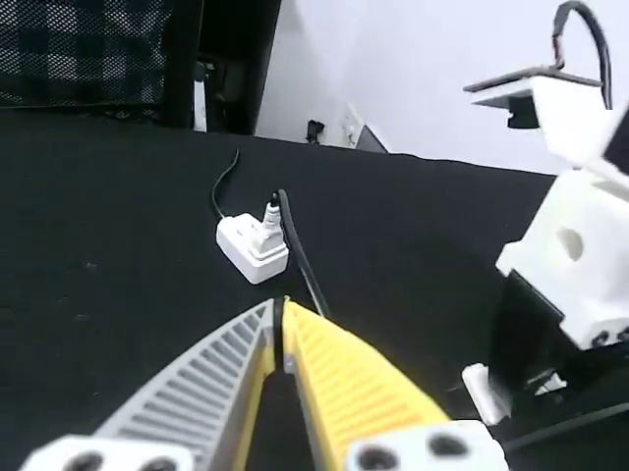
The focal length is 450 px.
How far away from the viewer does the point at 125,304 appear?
254mm

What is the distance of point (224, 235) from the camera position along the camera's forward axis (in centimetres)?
29.0

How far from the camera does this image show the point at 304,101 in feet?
5.13

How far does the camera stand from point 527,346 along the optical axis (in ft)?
0.51

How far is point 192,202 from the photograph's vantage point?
33.5cm

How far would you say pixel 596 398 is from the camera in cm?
29.0

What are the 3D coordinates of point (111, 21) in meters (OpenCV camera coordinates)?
(-0.211, -0.231, 0.492)

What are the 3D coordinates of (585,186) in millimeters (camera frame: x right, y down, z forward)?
(81, -13, 128)

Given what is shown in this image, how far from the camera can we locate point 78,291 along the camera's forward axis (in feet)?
0.83

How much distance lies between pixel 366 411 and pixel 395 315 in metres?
0.22

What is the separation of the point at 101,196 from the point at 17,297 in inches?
3.88

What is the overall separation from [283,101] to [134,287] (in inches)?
54.29

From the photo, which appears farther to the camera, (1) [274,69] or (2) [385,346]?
(1) [274,69]

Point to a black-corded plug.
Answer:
[273, 215]

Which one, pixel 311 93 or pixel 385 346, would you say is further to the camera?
pixel 311 93

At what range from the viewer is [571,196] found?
0.13 m

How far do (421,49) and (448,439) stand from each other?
1.17 metres

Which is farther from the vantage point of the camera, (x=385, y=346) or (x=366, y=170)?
(x=366, y=170)
